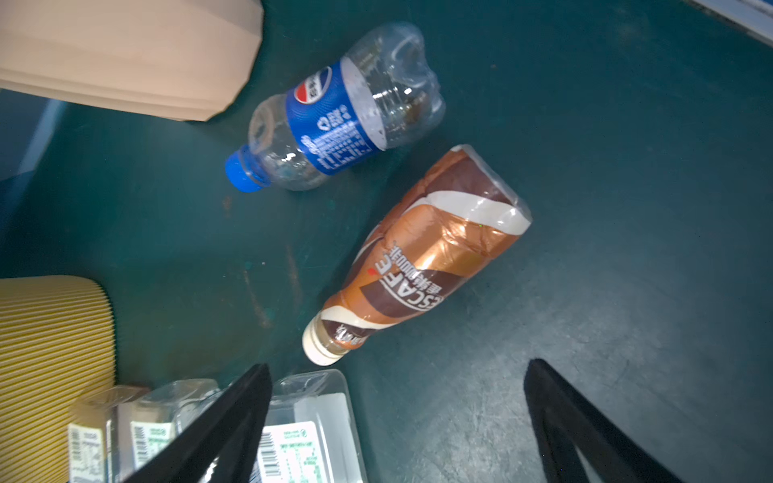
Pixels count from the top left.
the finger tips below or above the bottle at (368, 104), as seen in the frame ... below
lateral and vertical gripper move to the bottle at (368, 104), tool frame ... left: 0.4 in; up: 2.9 in
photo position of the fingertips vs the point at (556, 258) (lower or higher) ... lower
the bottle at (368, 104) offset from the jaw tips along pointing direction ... 3.9 in
